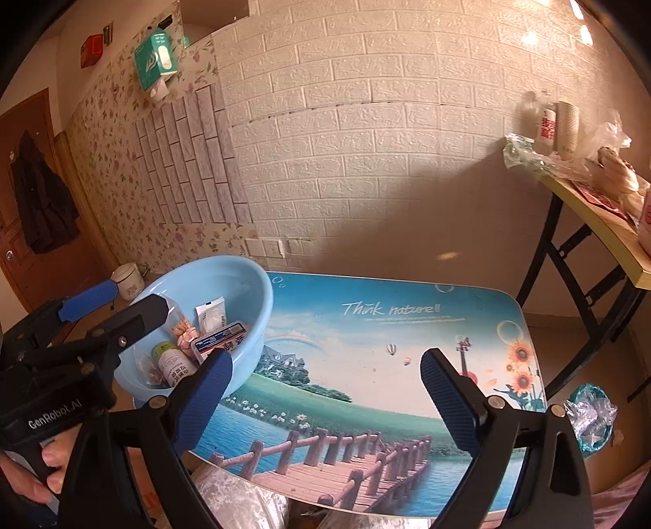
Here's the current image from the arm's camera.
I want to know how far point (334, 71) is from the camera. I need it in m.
0.526 m.
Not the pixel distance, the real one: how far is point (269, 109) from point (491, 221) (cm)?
80.9 cm.
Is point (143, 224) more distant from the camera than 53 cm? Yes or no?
Yes.
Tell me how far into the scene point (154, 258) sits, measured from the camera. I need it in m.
1.381 m.
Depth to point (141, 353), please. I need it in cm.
27.6 cm.
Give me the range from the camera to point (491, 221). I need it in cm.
67.6 cm.
